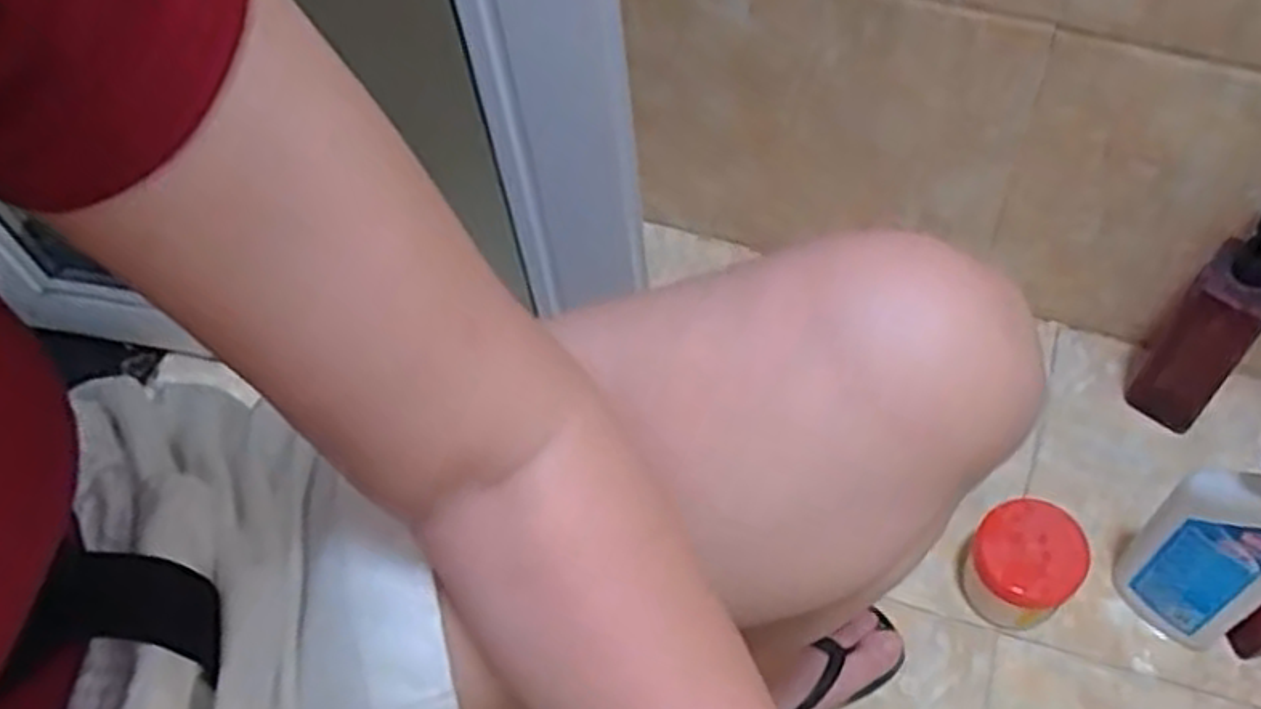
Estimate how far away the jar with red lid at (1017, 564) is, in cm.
67.8
